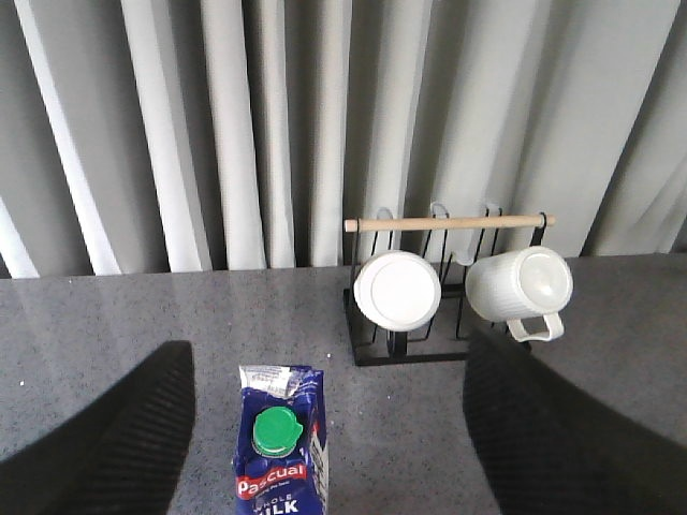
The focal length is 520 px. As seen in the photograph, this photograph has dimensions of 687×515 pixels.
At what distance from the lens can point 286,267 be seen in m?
0.806

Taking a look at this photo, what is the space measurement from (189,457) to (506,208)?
0.547 metres

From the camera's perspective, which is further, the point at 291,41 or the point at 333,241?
the point at 333,241

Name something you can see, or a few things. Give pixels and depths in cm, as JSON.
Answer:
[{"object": "milk", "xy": [281, 450], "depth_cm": 36.4}]

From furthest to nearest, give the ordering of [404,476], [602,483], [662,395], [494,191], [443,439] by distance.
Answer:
1. [494,191]
2. [662,395]
3. [443,439]
4. [404,476]
5. [602,483]

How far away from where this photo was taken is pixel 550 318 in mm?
583

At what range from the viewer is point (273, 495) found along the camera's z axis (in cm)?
38.3

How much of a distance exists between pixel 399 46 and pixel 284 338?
0.390 m

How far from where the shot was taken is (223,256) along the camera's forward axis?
81.6 cm

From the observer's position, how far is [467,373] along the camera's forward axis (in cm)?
11.2

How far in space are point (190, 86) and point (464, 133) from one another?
35.2 cm

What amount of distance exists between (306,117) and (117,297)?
36.1 cm

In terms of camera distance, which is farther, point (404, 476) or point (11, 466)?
point (404, 476)

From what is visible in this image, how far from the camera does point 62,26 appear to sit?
1.892 feet

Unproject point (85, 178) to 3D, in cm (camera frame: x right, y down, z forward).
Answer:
(-32.6, -7.0, 66.9)

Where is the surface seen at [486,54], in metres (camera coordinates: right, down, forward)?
(0.168, -0.212, 0.624)

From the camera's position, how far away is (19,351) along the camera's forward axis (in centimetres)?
65.6

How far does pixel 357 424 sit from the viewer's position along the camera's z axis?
23.52 inches
